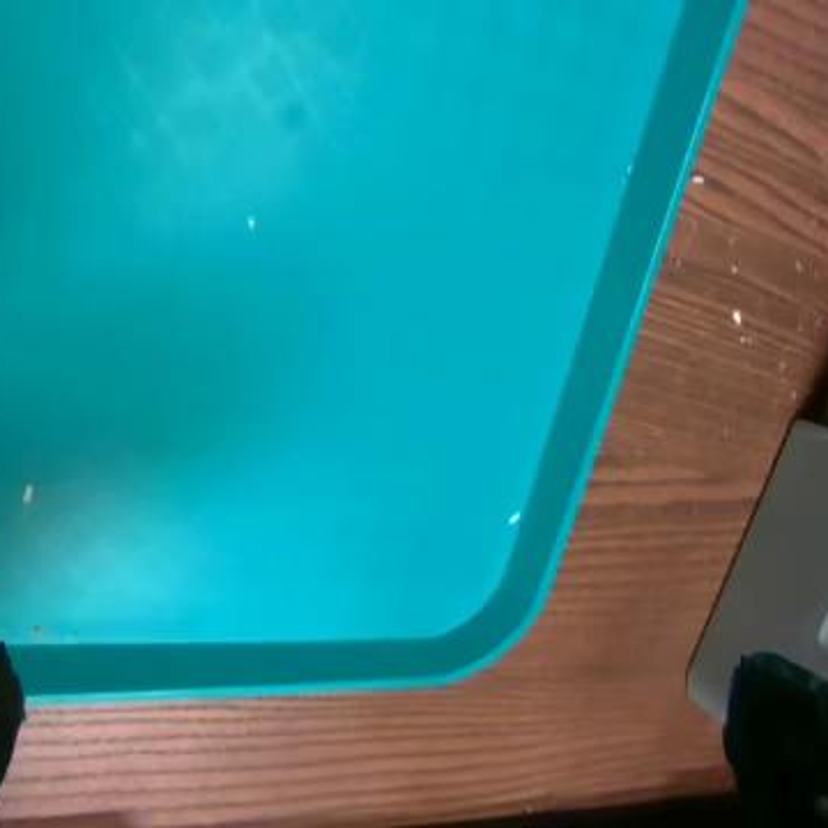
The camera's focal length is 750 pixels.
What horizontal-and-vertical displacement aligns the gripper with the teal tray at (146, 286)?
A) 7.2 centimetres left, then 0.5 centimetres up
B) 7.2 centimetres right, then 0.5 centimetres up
A
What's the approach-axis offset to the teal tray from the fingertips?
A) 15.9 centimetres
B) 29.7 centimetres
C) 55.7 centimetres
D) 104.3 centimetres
A
